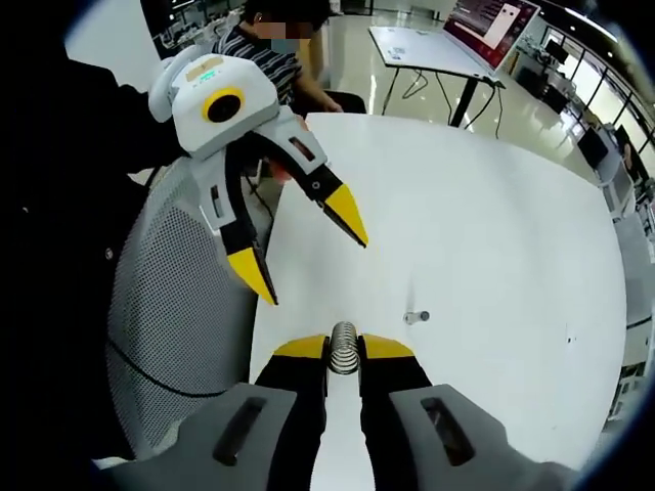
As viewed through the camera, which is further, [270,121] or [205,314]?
[205,314]

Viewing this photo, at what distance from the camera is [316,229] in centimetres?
31.5

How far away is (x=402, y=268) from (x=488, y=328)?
0.548ft

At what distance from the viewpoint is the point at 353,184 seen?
0.344 meters

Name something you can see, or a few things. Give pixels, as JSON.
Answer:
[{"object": "coiled wire spring", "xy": [345, 341]}]

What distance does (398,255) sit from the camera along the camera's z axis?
0.294 meters

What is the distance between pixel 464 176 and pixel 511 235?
0.143 metres

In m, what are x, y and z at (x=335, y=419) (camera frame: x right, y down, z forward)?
(-0.001, 0.229, 0.209)

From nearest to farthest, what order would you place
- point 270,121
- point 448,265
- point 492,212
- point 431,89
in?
point 270,121 → point 448,265 → point 492,212 → point 431,89

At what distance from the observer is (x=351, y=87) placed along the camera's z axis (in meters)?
1.862

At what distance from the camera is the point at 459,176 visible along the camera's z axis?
345 millimetres

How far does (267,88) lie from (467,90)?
28.35 inches

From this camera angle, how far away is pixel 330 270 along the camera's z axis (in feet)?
0.951

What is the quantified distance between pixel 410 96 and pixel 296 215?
2.209 meters

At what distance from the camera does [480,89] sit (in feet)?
6.509

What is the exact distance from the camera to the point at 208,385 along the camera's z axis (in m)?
0.220

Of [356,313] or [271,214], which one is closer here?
[356,313]

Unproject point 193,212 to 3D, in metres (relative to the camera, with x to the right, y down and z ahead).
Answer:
(-0.175, -0.036, 0.224)
